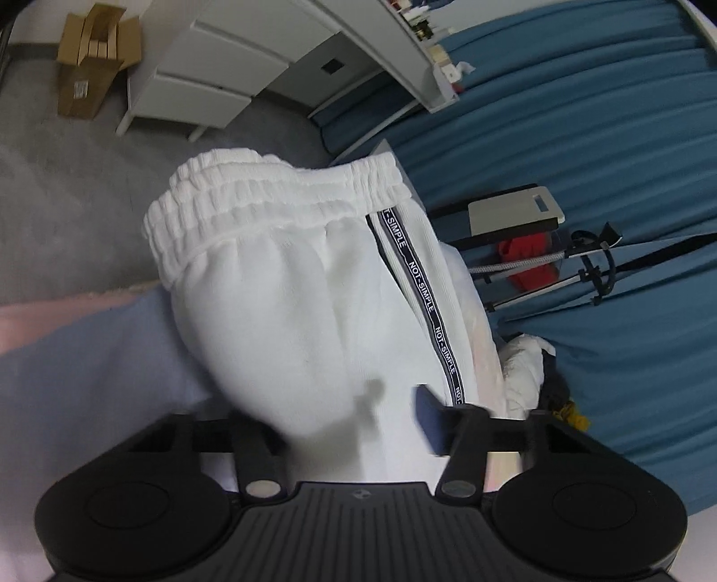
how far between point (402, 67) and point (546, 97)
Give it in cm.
About 83.0 centimeters apart.

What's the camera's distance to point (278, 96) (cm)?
Roughly 145.8 centimeters.

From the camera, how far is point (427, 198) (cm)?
166.1 centimeters or so.

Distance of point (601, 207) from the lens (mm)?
1249 millimeters, roughly.

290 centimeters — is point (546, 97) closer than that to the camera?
Yes

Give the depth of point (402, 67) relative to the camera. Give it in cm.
The camera is 100.0 centimeters from point (402, 67).

